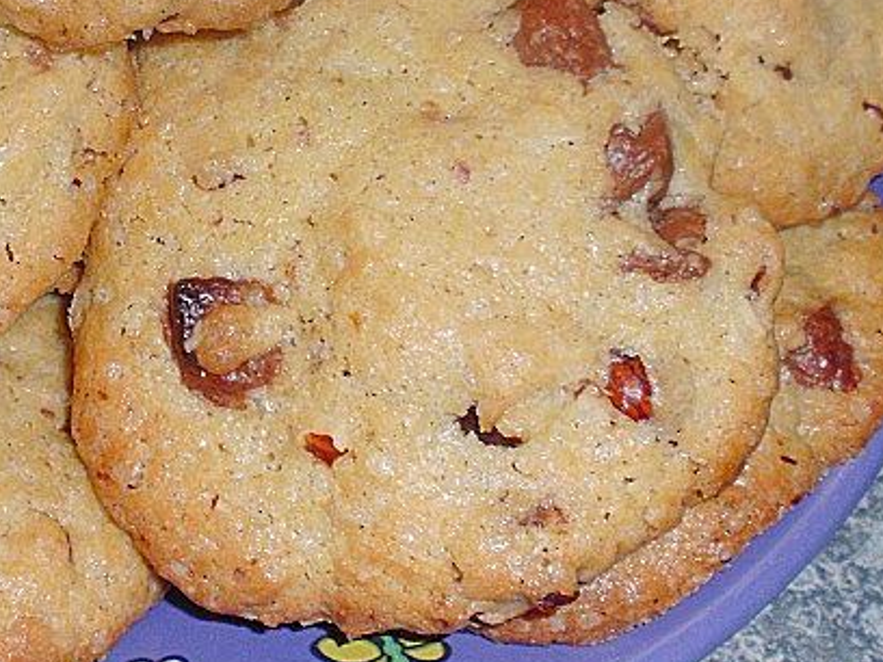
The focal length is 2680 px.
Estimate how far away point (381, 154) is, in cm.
31.1
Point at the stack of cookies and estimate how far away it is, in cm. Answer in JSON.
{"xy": [172, 96], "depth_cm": 32.2}
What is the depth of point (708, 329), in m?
0.30
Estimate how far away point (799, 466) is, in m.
0.32
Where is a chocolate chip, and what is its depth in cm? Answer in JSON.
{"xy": [185, 338], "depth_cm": 30.8}
